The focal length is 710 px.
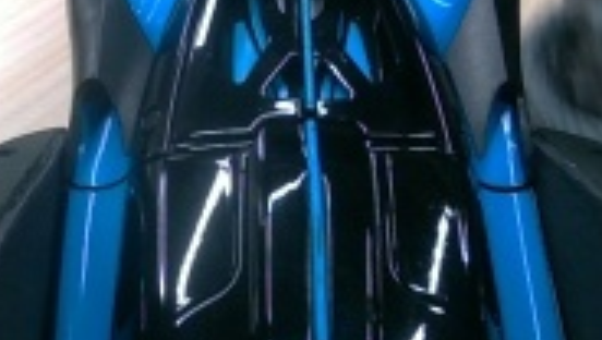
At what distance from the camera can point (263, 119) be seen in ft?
0.302

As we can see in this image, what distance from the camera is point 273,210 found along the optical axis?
8.9cm

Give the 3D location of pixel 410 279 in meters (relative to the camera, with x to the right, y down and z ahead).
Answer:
(0.013, 0.013, 0.089)

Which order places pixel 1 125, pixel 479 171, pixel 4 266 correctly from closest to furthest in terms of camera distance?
pixel 4 266, pixel 479 171, pixel 1 125

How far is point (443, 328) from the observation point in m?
0.088

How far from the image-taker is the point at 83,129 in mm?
90

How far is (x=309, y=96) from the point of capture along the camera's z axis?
92 mm

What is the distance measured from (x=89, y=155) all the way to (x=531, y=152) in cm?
5.6

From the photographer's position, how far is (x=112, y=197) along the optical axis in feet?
0.291

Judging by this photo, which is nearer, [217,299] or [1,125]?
[217,299]

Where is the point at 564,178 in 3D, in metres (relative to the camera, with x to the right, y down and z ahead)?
(0.030, 0.001, 0.086)

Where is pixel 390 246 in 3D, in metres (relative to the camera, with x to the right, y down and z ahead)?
(0.011, 0.009, 0.090)

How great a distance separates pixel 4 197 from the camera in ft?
0.248

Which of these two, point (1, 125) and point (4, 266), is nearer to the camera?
point (4, 266)

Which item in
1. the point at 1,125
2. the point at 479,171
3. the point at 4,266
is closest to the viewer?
the point at 4,266

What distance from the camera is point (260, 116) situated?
9.2 cm

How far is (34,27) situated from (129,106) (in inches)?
6.16

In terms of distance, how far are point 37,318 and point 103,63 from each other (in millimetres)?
33

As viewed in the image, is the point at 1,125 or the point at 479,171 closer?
the point at 479,171

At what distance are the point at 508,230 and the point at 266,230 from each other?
0.097 ft

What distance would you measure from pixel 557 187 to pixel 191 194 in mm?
44

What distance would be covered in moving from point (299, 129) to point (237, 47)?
0.046ft

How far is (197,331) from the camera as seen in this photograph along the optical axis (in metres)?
0.087
